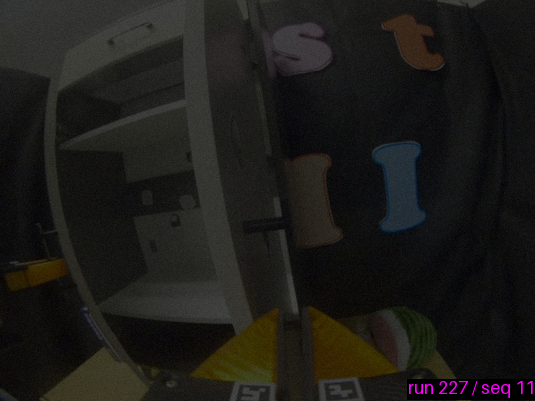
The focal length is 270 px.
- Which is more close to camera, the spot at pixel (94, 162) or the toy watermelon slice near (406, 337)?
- The toy watermelon slice near (406, 337).
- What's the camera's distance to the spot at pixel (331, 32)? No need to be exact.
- About 68 cm.
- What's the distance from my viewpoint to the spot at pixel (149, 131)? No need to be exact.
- About 57 cm.
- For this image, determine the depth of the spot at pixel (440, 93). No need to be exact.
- About 63 cm.
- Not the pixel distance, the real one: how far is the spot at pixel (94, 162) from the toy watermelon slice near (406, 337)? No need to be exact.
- About 102 cm.
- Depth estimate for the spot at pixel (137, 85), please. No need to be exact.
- About 60 cm.
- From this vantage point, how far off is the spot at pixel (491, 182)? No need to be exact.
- About 61 cm.
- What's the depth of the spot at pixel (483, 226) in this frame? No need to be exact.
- About 65 cm.
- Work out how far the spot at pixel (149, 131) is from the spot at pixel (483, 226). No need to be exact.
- About 105 cm.
